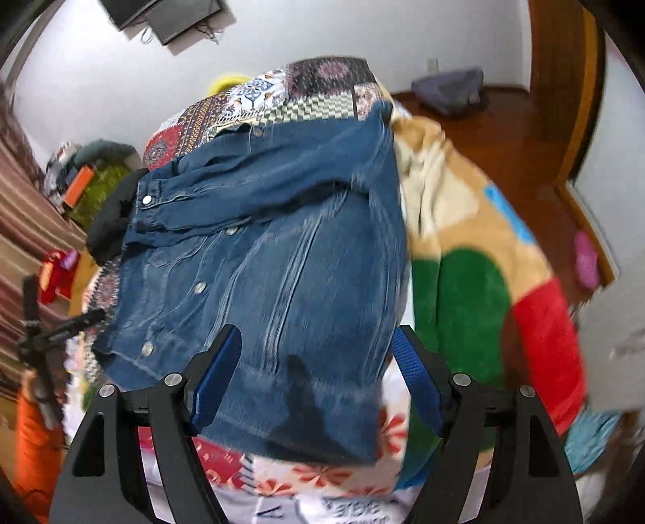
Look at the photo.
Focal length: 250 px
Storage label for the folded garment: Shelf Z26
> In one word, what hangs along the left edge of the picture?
Curtain
> Along the viewing direction, how far away is the colourful fleece blanket at 484,262? [millimetres] Format: JSON
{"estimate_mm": 164}
> What is the true 3D distance from the spot at pixel 193,105 to the spot at pixel 434,376? [millimetres] Format: JSON
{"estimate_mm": 948}
> How far is the colourful fleece blanket at 484,262 from the spot at pixel 377,446? [millimetres] Format: JSON
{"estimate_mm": 154}
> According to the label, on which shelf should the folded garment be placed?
The folded garment should be placed on shelf Z26.
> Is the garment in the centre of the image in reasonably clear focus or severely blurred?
In reasonably clear focus
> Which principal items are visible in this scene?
Denim garment, colourful blanket, patterned fabric, curtain, gripper jaws
